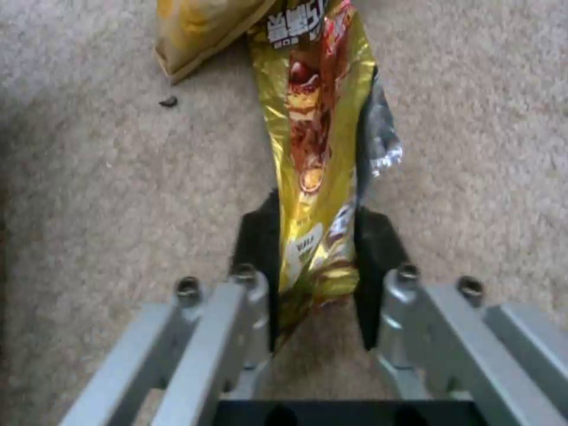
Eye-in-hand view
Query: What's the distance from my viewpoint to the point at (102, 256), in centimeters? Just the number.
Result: 14.5
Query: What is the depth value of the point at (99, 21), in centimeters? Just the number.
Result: 23.1
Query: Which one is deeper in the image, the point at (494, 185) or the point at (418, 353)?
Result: point at (494, 185)
